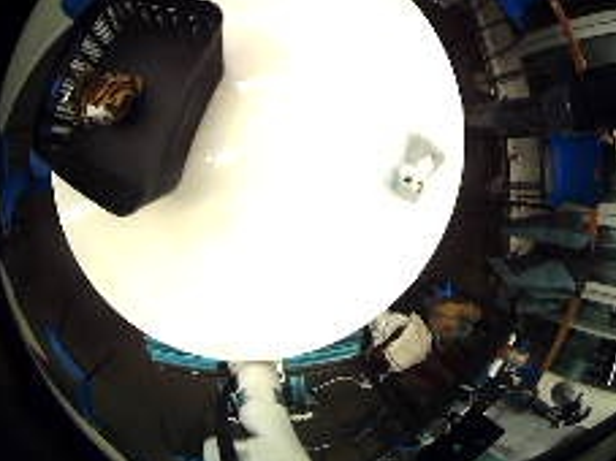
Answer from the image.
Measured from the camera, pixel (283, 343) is 43.9 cm away.
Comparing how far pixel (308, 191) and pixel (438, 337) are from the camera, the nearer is pixel (308, 191).
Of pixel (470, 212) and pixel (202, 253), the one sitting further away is pixel (470, 212).
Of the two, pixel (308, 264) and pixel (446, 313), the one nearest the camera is pixel (308, 264).
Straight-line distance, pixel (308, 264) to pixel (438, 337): 122.1 cm.
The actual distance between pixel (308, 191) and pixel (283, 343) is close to 33.3 cm.
